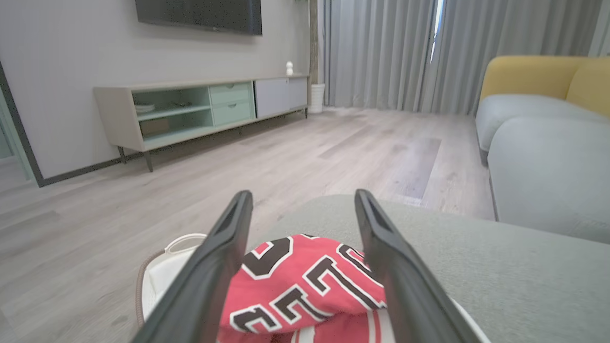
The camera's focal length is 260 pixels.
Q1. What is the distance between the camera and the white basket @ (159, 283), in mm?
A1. 620 millimeters.

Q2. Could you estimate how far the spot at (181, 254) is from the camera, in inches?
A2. 26.7 inches.

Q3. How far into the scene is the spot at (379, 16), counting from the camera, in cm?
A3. 330.8 centimeters.

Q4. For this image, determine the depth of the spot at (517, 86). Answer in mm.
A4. 2189 millimeters.

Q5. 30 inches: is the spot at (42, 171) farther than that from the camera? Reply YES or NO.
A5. YES.

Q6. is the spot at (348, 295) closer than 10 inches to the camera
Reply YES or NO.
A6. YES.

